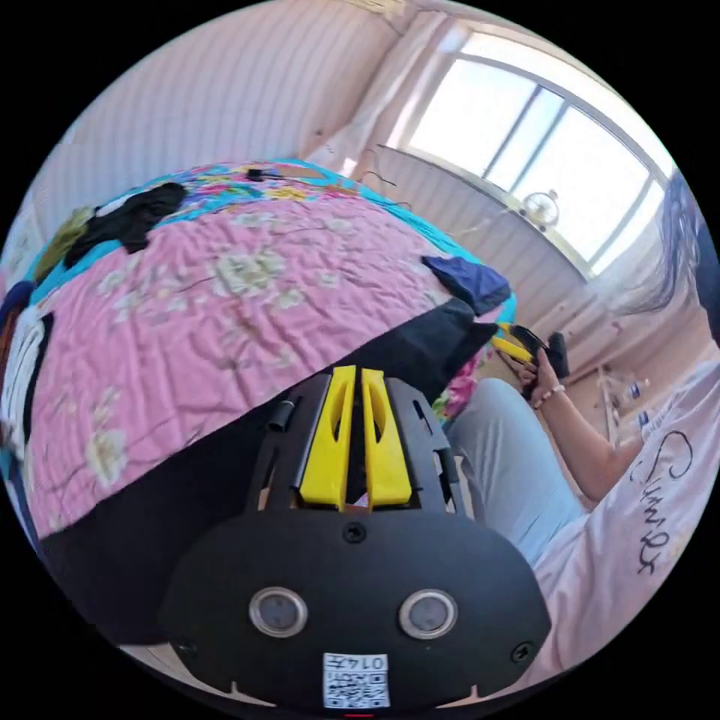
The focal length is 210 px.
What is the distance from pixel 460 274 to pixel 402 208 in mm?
814

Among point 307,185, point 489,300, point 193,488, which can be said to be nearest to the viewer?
point 193,488

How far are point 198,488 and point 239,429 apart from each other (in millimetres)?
112

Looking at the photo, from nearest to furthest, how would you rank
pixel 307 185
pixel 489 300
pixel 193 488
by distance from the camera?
pixel 193 488, pixel 489 300, pixel 307 185

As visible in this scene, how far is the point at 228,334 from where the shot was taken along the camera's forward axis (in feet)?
1.239

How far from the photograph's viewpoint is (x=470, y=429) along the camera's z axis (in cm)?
49.8

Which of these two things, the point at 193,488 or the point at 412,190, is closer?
the point at 193,488

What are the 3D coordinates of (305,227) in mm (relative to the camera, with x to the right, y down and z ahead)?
(-206, -513, 659)

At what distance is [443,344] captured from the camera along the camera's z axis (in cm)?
51.1

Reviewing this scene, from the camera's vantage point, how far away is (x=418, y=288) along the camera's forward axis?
652mm

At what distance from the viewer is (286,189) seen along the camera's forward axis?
2.894ft

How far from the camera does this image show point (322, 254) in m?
0.600

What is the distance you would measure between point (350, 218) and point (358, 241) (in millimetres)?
229

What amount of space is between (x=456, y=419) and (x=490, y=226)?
176.3 centimetres

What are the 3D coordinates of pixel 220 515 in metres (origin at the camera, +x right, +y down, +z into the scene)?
(-0.189, 0.196, 0.203)

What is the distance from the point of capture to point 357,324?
0.476m

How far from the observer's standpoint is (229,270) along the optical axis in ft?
1.535

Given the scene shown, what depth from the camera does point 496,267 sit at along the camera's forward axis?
1.512m

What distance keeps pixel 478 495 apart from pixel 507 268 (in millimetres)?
1837

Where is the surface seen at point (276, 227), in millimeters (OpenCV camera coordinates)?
(-301, -493, 612)

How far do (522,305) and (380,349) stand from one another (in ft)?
5.929

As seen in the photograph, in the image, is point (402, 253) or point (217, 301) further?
point (402, 253)

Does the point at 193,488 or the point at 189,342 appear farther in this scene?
the point at 189,342
